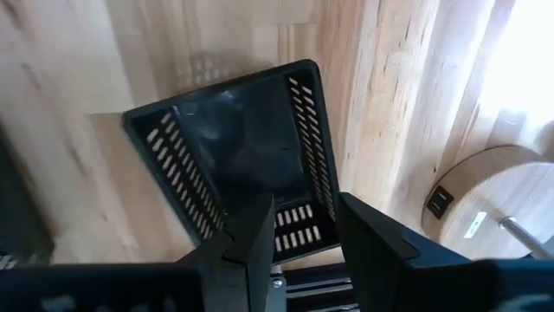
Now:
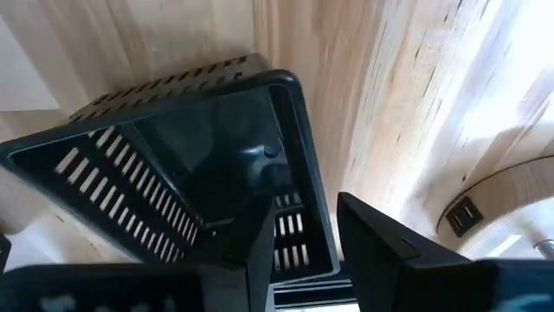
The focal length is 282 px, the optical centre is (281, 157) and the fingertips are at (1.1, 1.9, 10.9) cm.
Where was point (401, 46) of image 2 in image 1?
[373, 63]
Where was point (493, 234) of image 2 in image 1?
[465, 213]
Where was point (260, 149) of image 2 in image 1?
[278, 143]
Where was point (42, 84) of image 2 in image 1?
[127, 91]
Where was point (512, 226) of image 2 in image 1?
[478, 205]
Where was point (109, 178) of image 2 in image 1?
[173, 156]
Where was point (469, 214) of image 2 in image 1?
[444, 198]
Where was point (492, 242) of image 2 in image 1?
[466, 220]
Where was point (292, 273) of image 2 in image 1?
[308, 245]
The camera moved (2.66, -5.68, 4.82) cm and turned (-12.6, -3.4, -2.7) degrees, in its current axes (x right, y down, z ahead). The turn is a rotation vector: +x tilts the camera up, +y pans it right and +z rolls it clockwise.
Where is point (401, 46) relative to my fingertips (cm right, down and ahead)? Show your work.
Same point in image 1: (373, 63)
Lens distortion: small
With the camera's turn undone = (373, 63) rotated by (12.6, 3.4, 2.7) degrees = (410, -10)
Shift in y = -10 - 46 = -56 px
Pixels from centre = -10 - 157 = -167 px
Depth = (focal length * move down - pixels from centre * move ahead) / shift = (282 * (-5.68) - (-167) * 4.82) / (-56) = (-1601.76 - (-804.94)) / (-56) = -796.82 / (-56) = 14.2 cm
Right of the camera = (x - centre x) * depth / focal length = (401 - 281) * 14.2 / 282 = 6.0 cm
Down from the camera = (y - centre y) * depth / focal length = (46 - 157) * 14.2 / 282 = -5.6 cm
Offset = (right, down, depth) - fingertips = (6.0, -5.6, 14.2) - (1.1, 1.9, 10.9) = (4.9, -7.5, 3.3) cm
Between the fingers? no
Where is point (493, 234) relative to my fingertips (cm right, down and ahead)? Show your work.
Same point in image 1: (465, 213)
Lens distortion: small
With the camera's turn undone = (465, 213) rotated by (12.6, 3.4, 2.7) degrees = (484, 160)
Shift in y = 160 - 234 = -74 px
Pixels from centre = 160 - 157 = 3 px
Depth = (focal length * move down - pixels from centre * move ahead) / shift = (282 * (-5.68) - 3 * 4.82) / (-74) = (-1601.76 - 14.46) / (-74) = -1616.22 / (-74) = 21.8 cm
Right of the camera: about 16.6 cm
Down from the camera: about 6.1 cm
Offset = (right, down, depth) - fingertips = (16.6, 6.1, 21.8) - (1.1, 1.9, 10.9) = (15.5, 4.2, 10.9) cm
Between the fingers? no
